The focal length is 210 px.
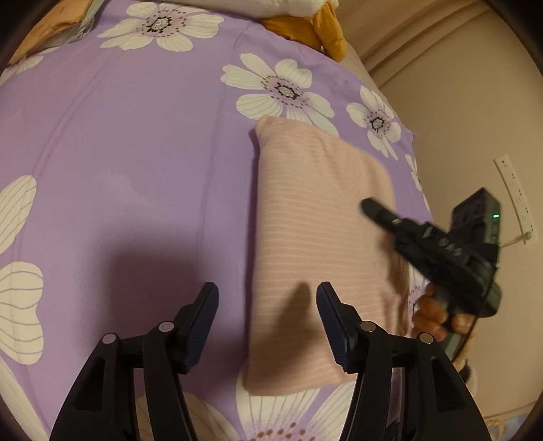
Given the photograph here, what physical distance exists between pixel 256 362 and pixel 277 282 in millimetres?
59

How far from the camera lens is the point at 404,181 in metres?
0.468

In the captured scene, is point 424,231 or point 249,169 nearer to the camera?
point 424,231

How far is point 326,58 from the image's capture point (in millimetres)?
359

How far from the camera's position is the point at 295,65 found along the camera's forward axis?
34.4 centimetres

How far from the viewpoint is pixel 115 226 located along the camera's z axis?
115 millimetres

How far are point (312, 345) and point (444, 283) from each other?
0.144 metres

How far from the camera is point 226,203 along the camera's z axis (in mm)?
170

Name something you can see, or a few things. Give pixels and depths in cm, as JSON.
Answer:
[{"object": "pink garment", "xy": [316, 244], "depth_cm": 16.4}, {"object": "bed", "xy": [136, 170], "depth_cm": 13.6}]

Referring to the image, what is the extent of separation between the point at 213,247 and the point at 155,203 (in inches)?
2.18

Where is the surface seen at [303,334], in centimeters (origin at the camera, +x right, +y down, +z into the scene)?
(2.3, 7.3, 13.6)

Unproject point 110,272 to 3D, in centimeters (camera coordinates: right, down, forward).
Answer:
(-10.4, 2.6, 10.4)

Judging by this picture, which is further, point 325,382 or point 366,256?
point 366,256

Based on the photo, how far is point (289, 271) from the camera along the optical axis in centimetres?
14.8

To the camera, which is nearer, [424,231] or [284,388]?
[284,388]

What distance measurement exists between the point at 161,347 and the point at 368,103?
24.21 inches

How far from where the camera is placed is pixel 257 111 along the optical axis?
245mm

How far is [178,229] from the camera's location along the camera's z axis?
0.140 meters
